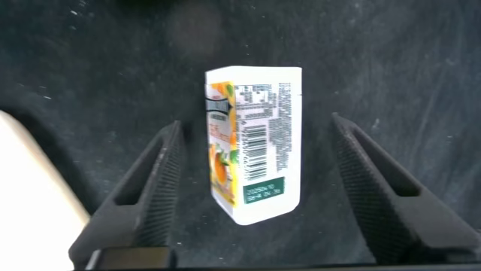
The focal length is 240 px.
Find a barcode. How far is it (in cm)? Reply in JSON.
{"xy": [254, 132], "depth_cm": 11.7}
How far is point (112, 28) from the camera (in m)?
0.12
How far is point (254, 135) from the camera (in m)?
0.12
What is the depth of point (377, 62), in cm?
21.2
